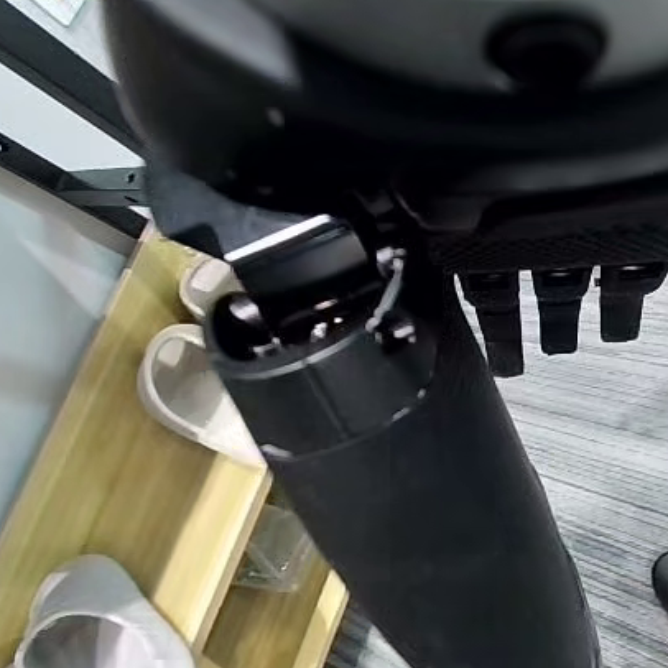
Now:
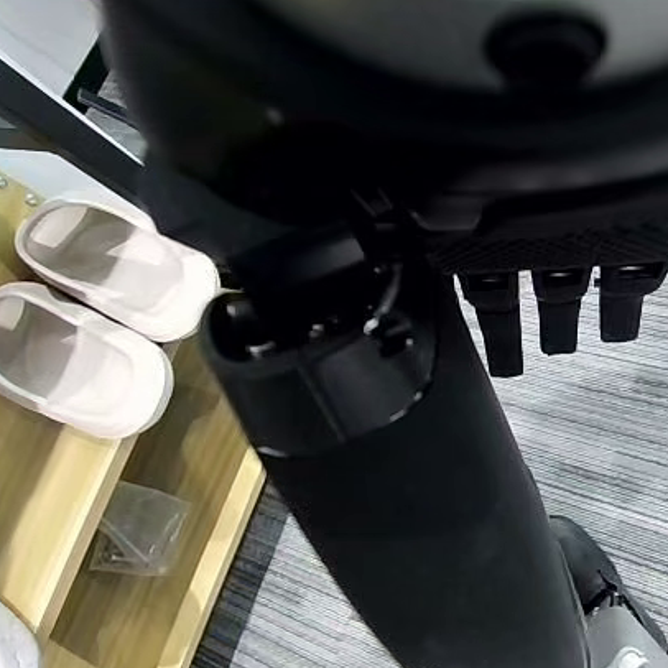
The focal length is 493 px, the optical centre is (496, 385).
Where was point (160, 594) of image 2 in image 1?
[291, 610]
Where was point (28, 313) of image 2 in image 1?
[187, 352]
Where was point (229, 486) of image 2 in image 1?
hidden
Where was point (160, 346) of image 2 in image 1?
hidden
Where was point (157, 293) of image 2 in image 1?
hidden
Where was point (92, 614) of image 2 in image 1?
[232, 625]
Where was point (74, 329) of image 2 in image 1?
hidden
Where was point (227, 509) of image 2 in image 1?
hidden
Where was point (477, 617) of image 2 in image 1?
on the gripper
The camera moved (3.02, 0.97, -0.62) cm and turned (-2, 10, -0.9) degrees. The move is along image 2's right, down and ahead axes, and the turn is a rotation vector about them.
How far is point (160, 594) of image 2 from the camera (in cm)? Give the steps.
In image 1: (291, 610)
Lens distortion: small
Corrected for the turn = (291, 610) rotated by (2, -10, 0.9) degrees = (182, 606)
Disparity in x = 182 - 160 = 22 px
Pixels from centre = 182 - 496 = -314 px
Depth = (focal length * move right - pixels from centre * move ahead) / disparity = (493 * 3.02 - (-314) * (-0.62)) / 22 = (1488.86 - 194.68) / 22 = 1294.18 / 22 = 58.8 cm
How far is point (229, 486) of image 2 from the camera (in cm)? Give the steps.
In image 1: hidden, so can't triangulate
Depth by eye ≈ 59.8 cm
